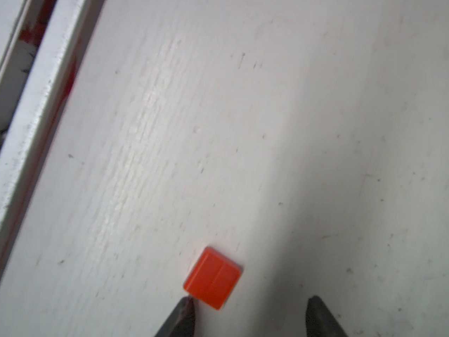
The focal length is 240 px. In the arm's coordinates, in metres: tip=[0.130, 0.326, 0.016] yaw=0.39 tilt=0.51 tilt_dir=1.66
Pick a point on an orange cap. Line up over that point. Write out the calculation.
Orange cap: at (212, 277)
Where the gripper would land: (250, 301)
Gap right in the picture: about -0.016 m
Gap up in the picture: about 0.013 m
Picture right, in the arm's axes = (cos(yaw), sin(yaw)) = (cos(0.39), sin(0.39)) = (0.925, 0.380)
Picture up, in the arm's axes = (-sin(yaw), cos(yaw)) = (-0.380, 0.925)
Move = gap right * picture right + gap up * picture up = -0.016 * (0.925, 0.380) + 0.013 * (-0.380, 0.925) = (-0.020, 0.006) m
New position = tip + move = (0.130, 0.326) + (-0.020, 0.006) = (0.110, 0.332) m
Distance to move = sqrt((-0.020)^2 + 0.006^2) = 0.021 m
Already lined up (within 0.02 m)? 0.021 >= 0.02, so no
